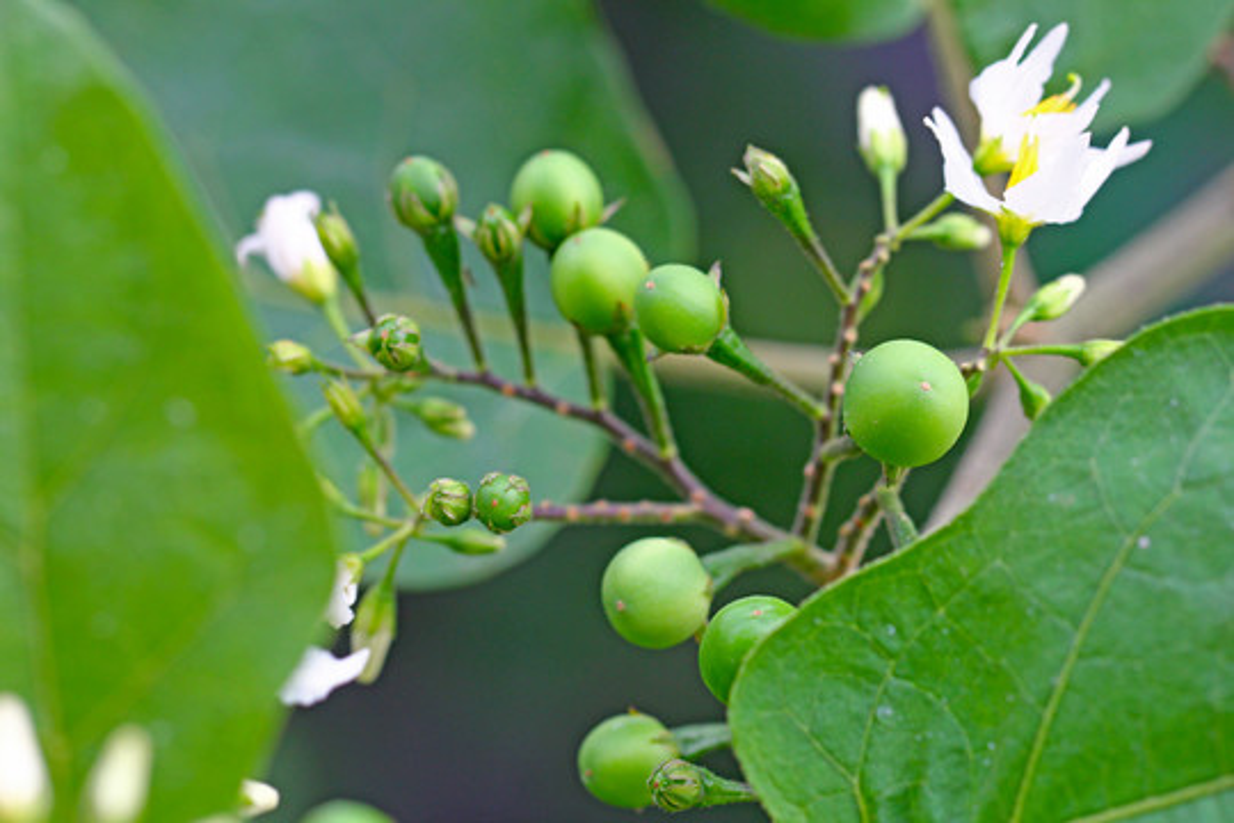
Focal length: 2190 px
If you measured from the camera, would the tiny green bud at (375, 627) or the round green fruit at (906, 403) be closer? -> The round green fruit
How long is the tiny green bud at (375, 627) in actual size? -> 11 mm
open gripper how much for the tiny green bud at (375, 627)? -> 5 mm
